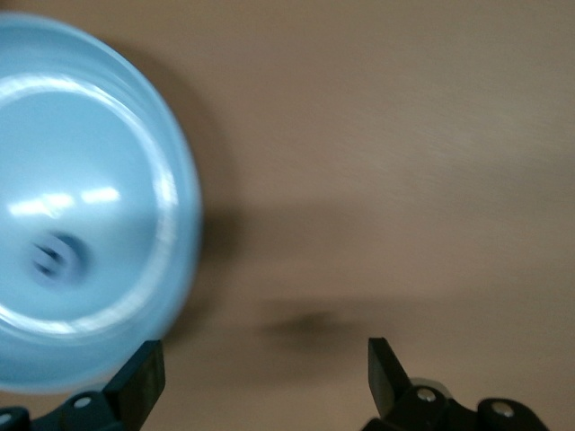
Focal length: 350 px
Estimate, in the real 3D scene, the distance from the spot at 53,264 to the spot at 101,182. Round it. Spell it out.
Two inches.
How much distance separates the camera from the spot at 101,182? Round it. Spell it out.
Eight inches.
Quick one: depth of the spot at 550,128? Round it. Spell it out.
Seven inches.
Let me check the distance from the spot at 550,128 to the spot at 346,65. Round it. Spell it out.
Four inches.
Is the spot at 238,219 less than 10 inches from the camera? Yes or no?
Yes.
Say the depth of the spot at 205,408. Round it. Spell it out.
Eight inches.
Let me check the distance from the spot at 238,219 to the spot at 205,408. Round it. Spell it out.
Five inches.
